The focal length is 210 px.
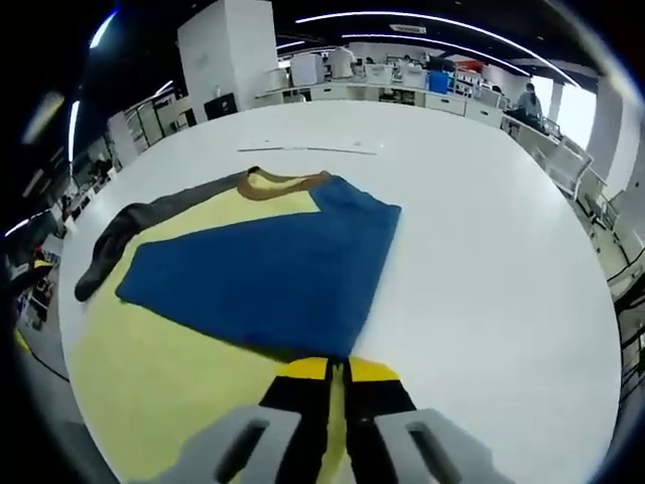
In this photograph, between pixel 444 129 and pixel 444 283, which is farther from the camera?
pixel 444 129

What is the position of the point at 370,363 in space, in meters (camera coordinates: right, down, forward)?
(0.019, 0.053, 0.097)

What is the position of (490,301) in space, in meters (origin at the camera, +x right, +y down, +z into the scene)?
(0.126, 0.035, 0.134)

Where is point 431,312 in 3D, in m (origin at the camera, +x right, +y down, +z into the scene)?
(0.070, 0.038, 0.136)

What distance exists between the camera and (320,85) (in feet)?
5.25

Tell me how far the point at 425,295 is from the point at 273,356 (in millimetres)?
114

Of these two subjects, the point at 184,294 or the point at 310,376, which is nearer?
the point at 310,376

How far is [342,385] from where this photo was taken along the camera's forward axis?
0.354 feet

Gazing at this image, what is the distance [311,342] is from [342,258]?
0.212 feet

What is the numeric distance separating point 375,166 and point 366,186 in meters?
0.06

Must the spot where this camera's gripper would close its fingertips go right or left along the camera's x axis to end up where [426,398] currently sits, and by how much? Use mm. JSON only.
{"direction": "right", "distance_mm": 45}

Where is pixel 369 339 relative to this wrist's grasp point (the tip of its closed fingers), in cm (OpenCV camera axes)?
(1.2, -0.3, 0.0)

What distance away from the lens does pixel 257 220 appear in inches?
7.79

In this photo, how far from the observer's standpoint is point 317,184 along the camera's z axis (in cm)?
22.9

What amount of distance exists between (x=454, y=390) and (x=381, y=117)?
24.27 inches

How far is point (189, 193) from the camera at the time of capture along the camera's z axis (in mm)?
276

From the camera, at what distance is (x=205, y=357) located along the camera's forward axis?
117 mm

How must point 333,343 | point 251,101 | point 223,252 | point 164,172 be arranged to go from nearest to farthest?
point 333,343
point 223,252
point 164,172
point 251,101

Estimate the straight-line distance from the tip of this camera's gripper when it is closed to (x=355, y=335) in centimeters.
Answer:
1.0

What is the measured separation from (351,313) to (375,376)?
0.05m

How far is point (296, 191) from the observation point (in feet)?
0.75

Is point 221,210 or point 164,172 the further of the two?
point 164,172

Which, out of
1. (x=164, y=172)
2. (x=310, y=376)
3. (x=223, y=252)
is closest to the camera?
(x=310, y=376)

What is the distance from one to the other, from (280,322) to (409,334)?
0.277ft

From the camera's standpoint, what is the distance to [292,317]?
5.09 inches

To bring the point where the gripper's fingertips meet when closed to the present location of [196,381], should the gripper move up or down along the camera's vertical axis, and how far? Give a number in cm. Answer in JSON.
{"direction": "down", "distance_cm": 2.9}

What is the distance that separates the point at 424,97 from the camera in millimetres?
1436
